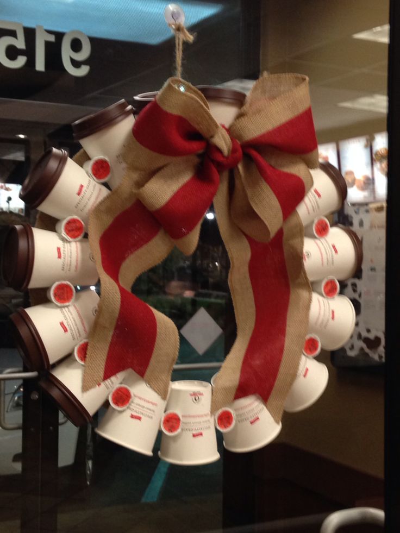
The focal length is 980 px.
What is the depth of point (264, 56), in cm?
185.3
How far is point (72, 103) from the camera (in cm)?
172.6
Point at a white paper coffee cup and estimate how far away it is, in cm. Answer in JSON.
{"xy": [61, 187], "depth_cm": 138.0}
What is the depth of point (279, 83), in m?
1.46
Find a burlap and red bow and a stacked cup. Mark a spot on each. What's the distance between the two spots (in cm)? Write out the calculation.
Burlap and red bow: at (247, 229), depth ≈ 148.7 cm
Stacked cup: at (189, 425), depth ≈ 142.7 cm
Difference in the image plane ≈ 30.2 cm
Depth difference = 148.7 - 142.7 = 6.0 cm
Distance = sqrt(difference in the image plane^2 + depth difference^2) = sqrt(30.2^2 + 6.0^2) = 30.8 cm
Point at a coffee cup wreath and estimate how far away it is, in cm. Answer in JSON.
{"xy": [160, 220], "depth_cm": 140.4}
